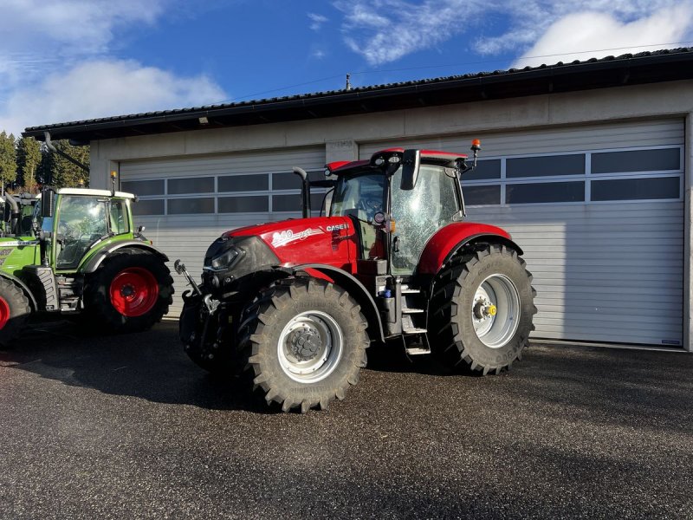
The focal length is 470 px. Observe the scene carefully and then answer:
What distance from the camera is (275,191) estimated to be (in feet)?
29.2

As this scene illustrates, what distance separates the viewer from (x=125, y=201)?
25.9 ft

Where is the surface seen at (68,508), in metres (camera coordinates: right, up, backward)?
(-1.42, -1.27, -2.42)

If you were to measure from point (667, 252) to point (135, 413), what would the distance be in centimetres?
693

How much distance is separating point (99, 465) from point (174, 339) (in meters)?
4.17

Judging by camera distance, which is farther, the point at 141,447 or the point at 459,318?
the point at 459,318

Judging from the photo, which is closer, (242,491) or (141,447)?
(242,491)

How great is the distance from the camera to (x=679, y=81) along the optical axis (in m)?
6.45

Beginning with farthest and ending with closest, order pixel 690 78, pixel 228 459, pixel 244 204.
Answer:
1. pixel 244 204
2. pixel 690 78
3. pixel 228 459

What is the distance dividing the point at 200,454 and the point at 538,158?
6408mm

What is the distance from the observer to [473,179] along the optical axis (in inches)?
300

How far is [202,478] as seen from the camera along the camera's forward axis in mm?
2719

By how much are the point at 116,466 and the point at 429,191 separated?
361 centimetres

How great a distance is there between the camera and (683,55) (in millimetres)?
5883

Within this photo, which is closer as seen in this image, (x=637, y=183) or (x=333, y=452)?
(x=333, y=452)

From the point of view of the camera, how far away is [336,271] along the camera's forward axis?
157 inches

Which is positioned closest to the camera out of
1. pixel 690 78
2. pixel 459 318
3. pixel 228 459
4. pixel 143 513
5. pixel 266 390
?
pixel 143 513

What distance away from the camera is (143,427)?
11.4 feet

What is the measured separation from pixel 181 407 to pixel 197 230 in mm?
5991

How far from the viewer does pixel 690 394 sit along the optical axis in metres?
4.33

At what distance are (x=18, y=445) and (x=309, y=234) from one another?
8.55 ft

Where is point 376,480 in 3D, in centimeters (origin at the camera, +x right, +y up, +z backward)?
(17, -125, -268)

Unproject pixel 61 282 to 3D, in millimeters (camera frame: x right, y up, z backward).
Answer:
(-4152, -335, -6926)
